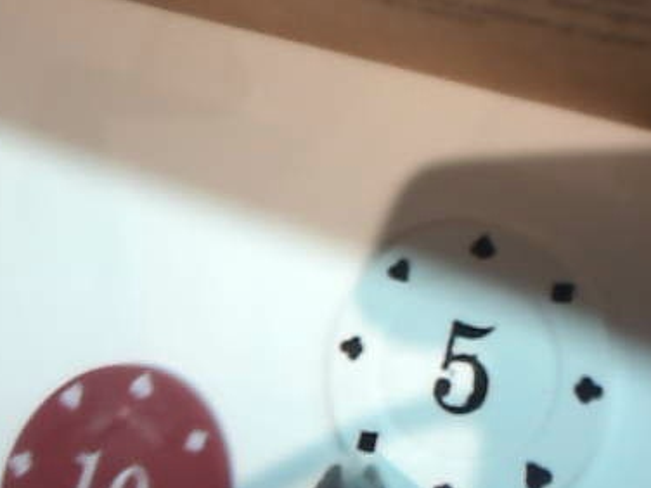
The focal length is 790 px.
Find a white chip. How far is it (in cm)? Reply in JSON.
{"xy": [473, 364], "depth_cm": 10.6}
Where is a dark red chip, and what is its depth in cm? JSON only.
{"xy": [115, 481], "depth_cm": 11.5}
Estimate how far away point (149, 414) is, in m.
0.116
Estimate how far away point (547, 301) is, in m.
0.105
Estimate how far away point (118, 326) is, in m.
0.123
